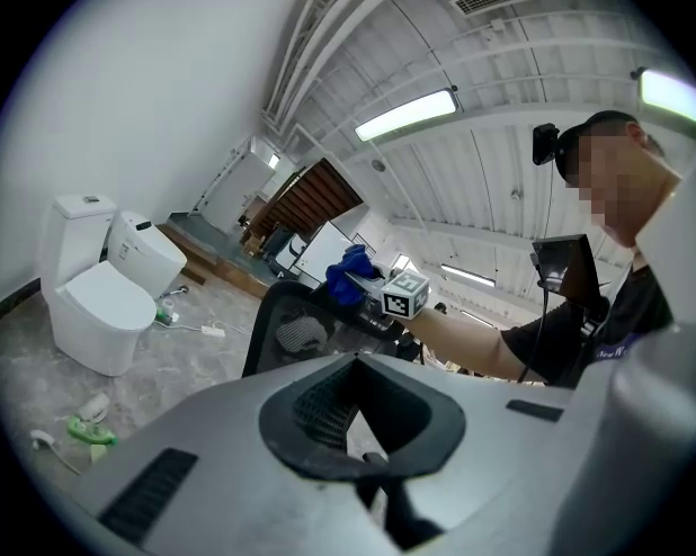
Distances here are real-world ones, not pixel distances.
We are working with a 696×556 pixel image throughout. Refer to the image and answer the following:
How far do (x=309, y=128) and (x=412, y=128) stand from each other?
1.891 m

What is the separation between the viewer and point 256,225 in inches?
158.05

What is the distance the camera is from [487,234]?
2.054 m

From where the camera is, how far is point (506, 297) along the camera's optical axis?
297.7 centimetres

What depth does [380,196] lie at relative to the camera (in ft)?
10.090

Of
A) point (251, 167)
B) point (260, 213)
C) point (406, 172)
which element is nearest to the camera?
point (406, 172)

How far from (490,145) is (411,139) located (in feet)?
2.638

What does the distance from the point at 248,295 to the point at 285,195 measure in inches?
99.28

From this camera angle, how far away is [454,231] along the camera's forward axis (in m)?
2.468

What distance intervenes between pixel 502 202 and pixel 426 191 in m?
1.100

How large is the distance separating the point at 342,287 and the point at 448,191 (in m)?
2.426

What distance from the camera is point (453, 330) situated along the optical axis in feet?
1.073

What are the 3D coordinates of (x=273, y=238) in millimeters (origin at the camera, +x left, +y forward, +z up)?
(1953, 4193, 1032)

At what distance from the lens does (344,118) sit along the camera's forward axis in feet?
5.912

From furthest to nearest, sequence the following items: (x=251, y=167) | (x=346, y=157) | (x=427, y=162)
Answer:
(x=251, y=167)
(x=346, y=157)
(x=427, y=162)

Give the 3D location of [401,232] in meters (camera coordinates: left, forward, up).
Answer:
(-1.257, 3.828, 1.076)

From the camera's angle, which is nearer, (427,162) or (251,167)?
(427,162)

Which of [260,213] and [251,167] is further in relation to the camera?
[260,213]

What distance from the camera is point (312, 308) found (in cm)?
45.5

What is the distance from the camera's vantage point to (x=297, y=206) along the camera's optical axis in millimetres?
3919

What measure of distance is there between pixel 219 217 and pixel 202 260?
6.829 ft

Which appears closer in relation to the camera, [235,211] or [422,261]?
[235,211]

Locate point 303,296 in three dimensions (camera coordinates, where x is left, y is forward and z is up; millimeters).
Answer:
(116, 437, -49)
